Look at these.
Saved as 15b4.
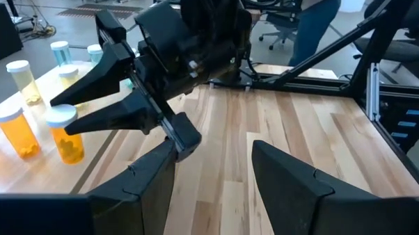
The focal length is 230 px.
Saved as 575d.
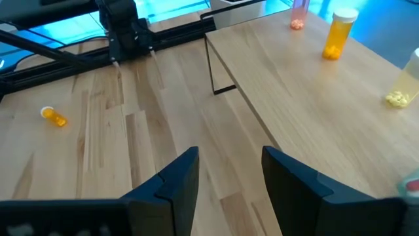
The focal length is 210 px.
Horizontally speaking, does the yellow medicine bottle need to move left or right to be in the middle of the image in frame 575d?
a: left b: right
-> a
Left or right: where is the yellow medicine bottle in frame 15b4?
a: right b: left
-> b
